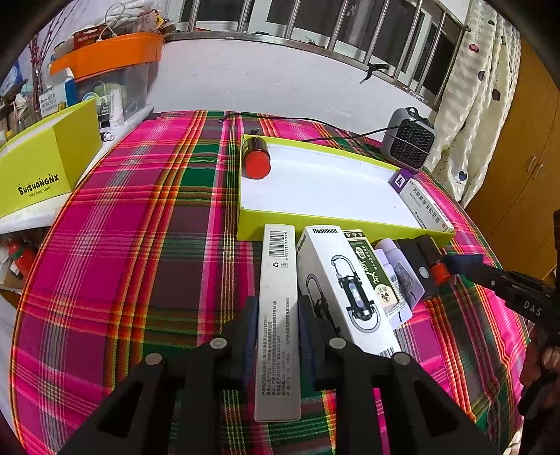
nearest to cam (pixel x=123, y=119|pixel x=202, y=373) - Pixel x=202, y=373
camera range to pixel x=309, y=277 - 13.5 centimeters
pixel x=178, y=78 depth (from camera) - 42.9 centimeters
